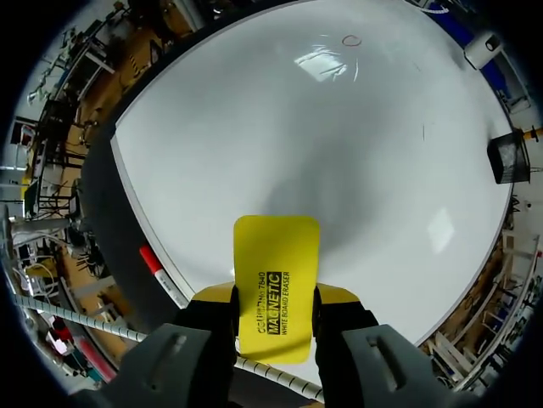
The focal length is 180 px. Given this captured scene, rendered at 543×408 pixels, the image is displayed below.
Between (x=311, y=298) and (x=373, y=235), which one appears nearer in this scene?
(x=311, y=298)

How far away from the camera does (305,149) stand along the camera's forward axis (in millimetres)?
161

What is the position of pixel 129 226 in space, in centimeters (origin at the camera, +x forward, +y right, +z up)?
(18.4, -20.1, -2.5)

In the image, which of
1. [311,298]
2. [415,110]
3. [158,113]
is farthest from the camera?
[158,113]

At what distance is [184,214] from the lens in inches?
6.78

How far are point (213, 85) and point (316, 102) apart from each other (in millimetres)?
123

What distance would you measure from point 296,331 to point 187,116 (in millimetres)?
230

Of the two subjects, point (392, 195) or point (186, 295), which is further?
point (186, 295)

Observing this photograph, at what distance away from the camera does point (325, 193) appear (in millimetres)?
160

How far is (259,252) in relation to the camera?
0.090 m

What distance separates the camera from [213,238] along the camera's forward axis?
6.68 inches

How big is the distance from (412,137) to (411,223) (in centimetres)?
9.8

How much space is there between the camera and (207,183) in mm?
169

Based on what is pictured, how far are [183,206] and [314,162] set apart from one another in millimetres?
140

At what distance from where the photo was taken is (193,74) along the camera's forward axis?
171 mm

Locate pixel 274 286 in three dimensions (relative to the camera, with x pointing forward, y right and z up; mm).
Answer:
(88, -1, -42)

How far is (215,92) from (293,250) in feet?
0.627

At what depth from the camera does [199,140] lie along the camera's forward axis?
170mm

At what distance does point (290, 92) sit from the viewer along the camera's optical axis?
0.527 ft

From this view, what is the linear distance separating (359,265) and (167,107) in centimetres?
29.2

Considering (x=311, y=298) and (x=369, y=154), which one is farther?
(x=369, y=154)

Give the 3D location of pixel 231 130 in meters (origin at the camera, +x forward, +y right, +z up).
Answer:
(0.167, -0.046, 0.079)

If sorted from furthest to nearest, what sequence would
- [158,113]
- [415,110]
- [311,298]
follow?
1. [158,113]
2. [415,110]
3. [311,298]
